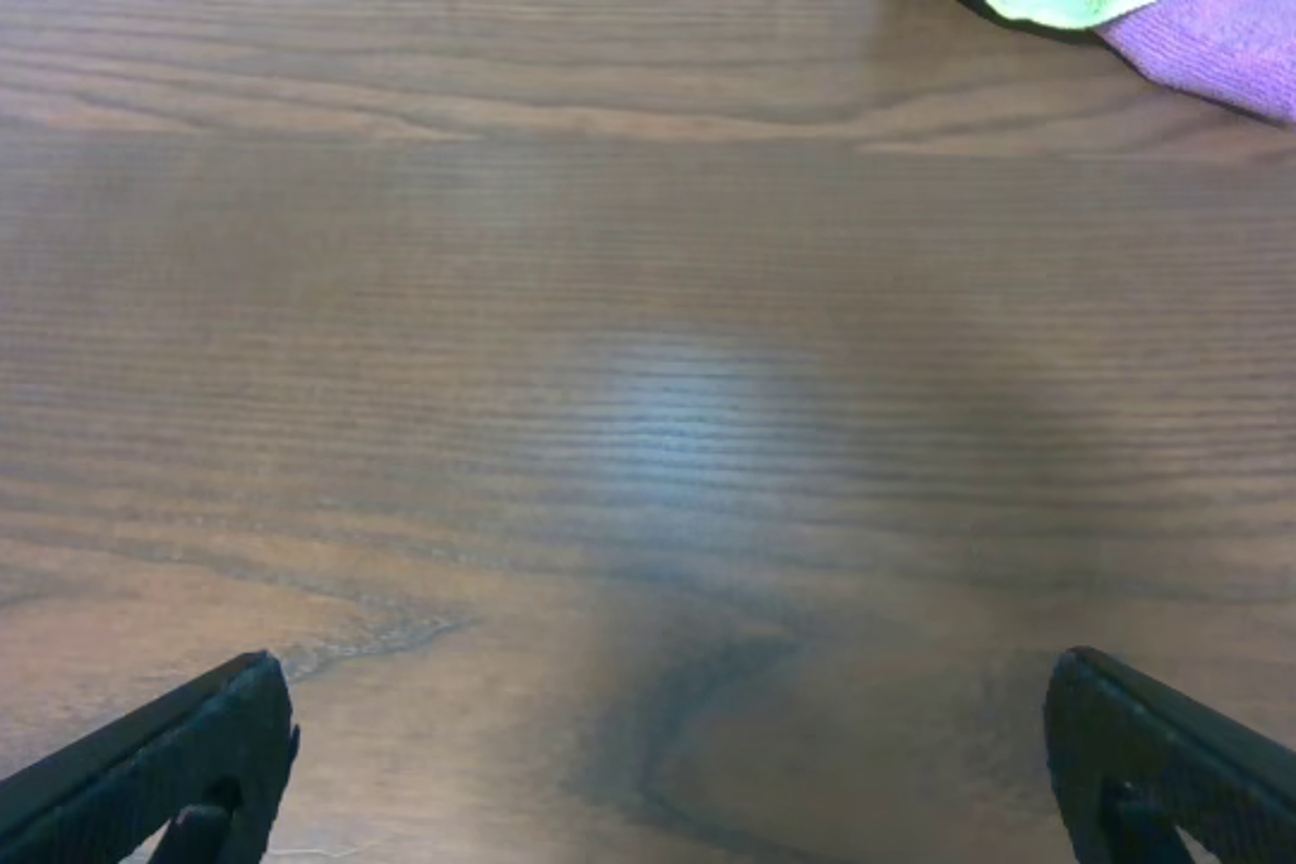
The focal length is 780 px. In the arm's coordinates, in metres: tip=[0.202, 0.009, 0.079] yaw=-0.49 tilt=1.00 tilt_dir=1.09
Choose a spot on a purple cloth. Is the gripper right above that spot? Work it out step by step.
Purple cloth: pixel (1246, 51)
Going straight down, the gripper lands at: (664, 810)
Error right in the picture ≈ 0.207 m
Error up in the picture ≈ 0.239 m
Picture right, in the arm's axes = (cos(yaw), sin(yaw)) = (cos(-0.49), sin(-0.49)) = (0.882, -0.471)
Picture up, in the arm's axes = (-sin(yaw), cos(yaw)) = (0.471, 0.882)
Move = error right * picture right + error up * picture up = 0.207 * (0.882, -0.471) + 0.239 * (0.471, 0.882) = (0.295, 0.113) m
Target = tip + move = (0.202, 0.009) + (0.295, 0.113) = (0.497, 0.122) m
Length of the move = sqrt(0.295^2 + 0.113^2) = 0.316 m
Lined up (within 0.02 m)? 0.316 >= 0.02, so no
